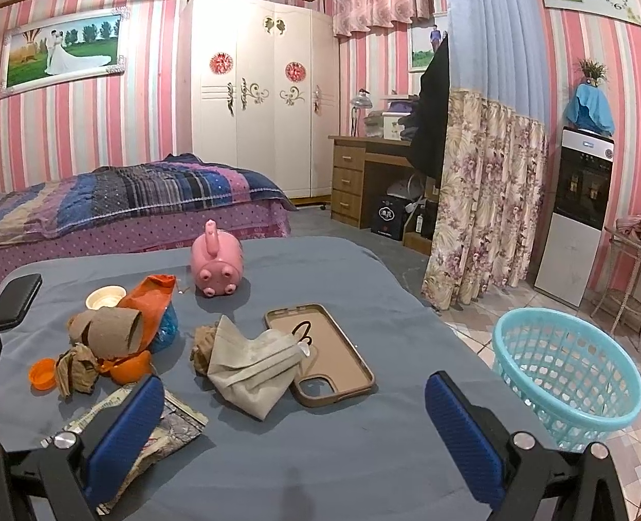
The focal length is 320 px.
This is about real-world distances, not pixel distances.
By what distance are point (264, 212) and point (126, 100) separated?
2271mm

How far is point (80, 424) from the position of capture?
17.9cm

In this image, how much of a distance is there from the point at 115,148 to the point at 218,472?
3.197 metres

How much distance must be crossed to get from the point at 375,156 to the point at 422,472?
91.37 inches

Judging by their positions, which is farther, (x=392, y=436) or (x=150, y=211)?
(x=150, y=211)

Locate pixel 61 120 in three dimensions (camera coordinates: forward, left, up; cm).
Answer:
(198.6, 234.9, 137.9)

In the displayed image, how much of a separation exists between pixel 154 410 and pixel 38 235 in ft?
4.118

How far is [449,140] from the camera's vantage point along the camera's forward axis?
110.9cm

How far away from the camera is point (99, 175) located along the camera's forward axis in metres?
1.769

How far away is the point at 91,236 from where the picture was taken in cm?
98.5

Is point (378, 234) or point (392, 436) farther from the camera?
point (378, 234)

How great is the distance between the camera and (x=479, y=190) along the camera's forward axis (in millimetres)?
1162

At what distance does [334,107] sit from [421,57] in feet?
3.745

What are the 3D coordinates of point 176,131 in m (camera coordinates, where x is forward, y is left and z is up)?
(2.755, 1.407, 1.322)

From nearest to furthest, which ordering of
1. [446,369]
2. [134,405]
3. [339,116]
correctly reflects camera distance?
1. [134,405]
2. [446,369]
3. [339,116]

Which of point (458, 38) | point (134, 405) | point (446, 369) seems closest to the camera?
point (134, 405)

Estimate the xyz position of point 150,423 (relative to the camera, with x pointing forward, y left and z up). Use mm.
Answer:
(85, 57, -54)

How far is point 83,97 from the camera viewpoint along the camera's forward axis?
2.047 m

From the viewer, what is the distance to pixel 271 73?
2.580 m

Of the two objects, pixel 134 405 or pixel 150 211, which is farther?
pixel 150 211

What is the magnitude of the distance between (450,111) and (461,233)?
48.6 centimetres

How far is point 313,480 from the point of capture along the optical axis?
0.184 m

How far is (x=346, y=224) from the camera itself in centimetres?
264.9
